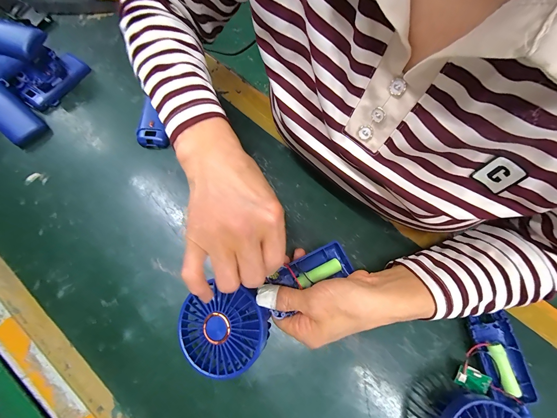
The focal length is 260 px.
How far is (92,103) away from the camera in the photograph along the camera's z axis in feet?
1.233

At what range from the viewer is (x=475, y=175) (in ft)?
0.641

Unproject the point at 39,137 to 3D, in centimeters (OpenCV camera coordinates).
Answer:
(-32.5, -9.7, 35.1)

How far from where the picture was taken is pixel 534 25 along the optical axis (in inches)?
4.55

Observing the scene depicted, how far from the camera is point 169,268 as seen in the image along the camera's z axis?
0.305 m

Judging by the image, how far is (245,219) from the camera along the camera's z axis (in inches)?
7.12

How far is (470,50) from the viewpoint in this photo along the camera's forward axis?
0.132 m

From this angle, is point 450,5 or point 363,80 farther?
point 363,80

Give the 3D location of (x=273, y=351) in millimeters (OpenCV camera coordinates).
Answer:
(-5, 151, 274)

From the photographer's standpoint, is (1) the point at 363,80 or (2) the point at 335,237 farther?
(2) the point at 335,237

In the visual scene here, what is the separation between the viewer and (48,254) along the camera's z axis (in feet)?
0.999

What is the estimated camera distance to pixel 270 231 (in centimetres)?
18.8

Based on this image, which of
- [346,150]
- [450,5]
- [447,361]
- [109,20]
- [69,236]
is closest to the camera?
[450,5]

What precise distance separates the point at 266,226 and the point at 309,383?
192 mm

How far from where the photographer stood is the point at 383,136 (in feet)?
0.713

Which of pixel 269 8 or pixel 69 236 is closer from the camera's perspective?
pixel 269 8

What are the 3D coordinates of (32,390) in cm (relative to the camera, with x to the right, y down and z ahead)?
(-25.2, 18.5, 26.5)

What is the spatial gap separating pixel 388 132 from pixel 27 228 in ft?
1.366

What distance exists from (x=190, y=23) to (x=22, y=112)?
297mm

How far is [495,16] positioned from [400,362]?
0.999ft

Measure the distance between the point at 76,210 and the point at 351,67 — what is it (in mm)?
349

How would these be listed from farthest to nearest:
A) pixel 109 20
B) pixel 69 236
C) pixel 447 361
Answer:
pixel 109 20 → pixel 69 236 → pixel 447 361

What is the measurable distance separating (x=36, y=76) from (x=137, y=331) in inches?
14.64
